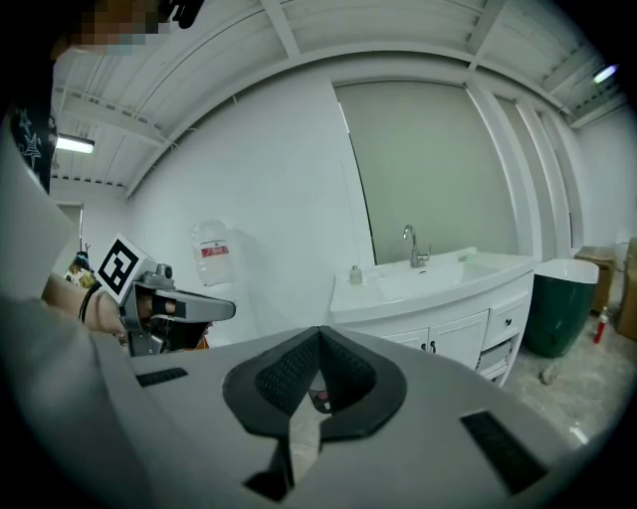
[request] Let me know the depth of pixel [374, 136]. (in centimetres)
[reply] ~100 cm.
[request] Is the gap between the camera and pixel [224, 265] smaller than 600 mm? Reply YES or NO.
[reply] NO.
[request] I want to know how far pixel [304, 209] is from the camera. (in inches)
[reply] ~40 in.
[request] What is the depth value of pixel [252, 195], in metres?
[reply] ~1.09 m.
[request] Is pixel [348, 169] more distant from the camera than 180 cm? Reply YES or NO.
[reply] NO.
